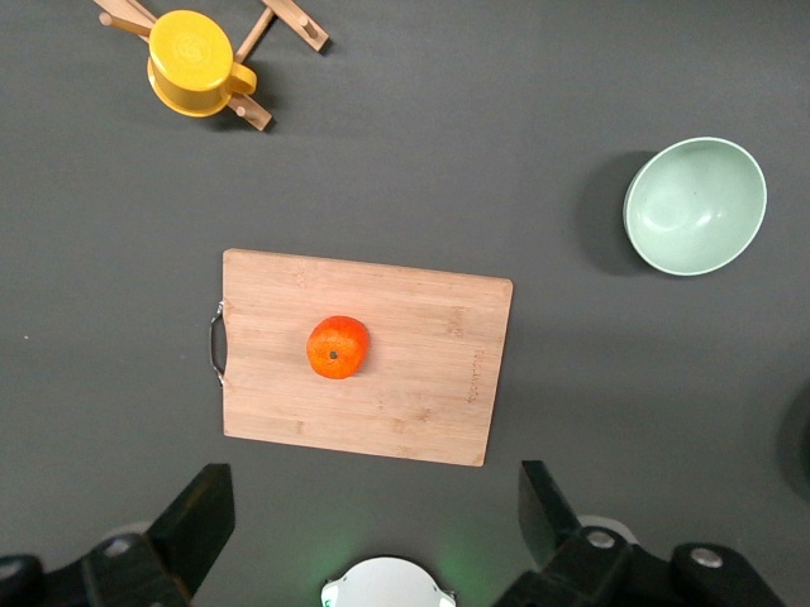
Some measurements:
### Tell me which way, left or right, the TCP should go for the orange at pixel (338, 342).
left

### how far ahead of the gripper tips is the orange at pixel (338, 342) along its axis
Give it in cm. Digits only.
35.7

